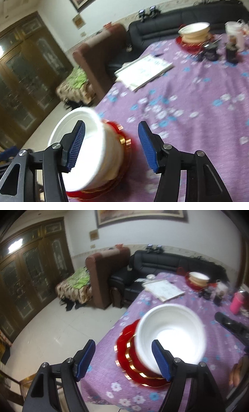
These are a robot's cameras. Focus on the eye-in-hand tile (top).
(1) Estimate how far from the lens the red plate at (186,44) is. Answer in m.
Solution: Its depth is about 0.394 m.
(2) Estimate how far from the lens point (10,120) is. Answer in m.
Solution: Its depth is about 1.710 m.
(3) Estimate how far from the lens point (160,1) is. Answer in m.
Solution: Its depth is about 1.077 m.
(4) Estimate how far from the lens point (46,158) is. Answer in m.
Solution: Its depth is about 0.059 m.
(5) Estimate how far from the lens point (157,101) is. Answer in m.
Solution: Its depth is about 0.313 m.
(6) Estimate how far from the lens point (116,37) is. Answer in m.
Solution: Its depth is about 1.461 m.
